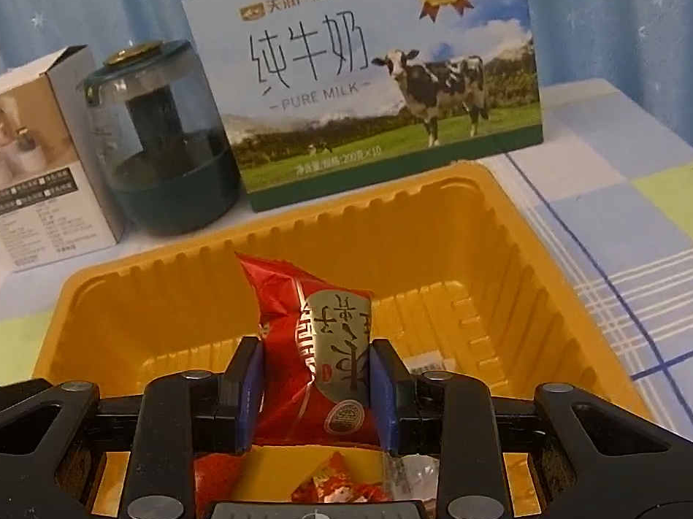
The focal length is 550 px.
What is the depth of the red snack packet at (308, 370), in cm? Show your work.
Real size ≈ 4.4 cm
Edge pixels: (304, 271), (312, 443)
Apparent size = √((312 - 304)² + (443 - 271)²) = 172 px
Distance = focal length · real size / apparent size = 550 · 4.4 / 172 = 14.1 cm
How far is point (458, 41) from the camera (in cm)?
41.9
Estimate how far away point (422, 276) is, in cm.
33.1
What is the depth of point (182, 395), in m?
0.087
